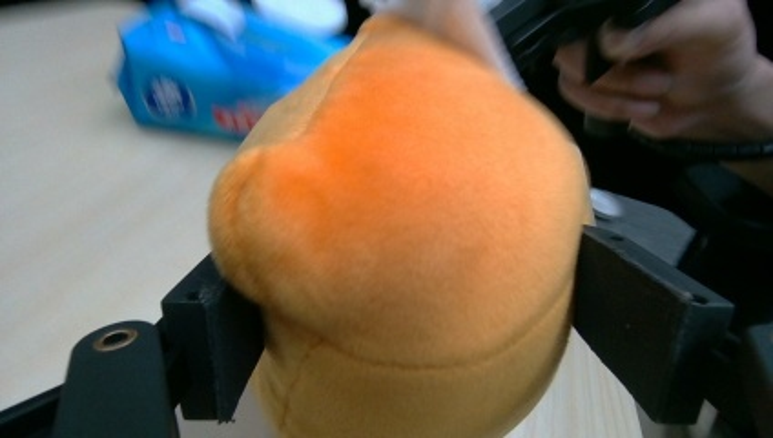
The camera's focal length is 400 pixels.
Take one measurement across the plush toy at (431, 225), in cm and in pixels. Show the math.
Real size ≈ 7.5 cm
Edges: (210, 225), (582, 225)
Size in the image = 582 - 210 = 372 px
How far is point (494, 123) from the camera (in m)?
0.077
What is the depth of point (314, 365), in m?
0.074
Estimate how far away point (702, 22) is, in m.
0.157
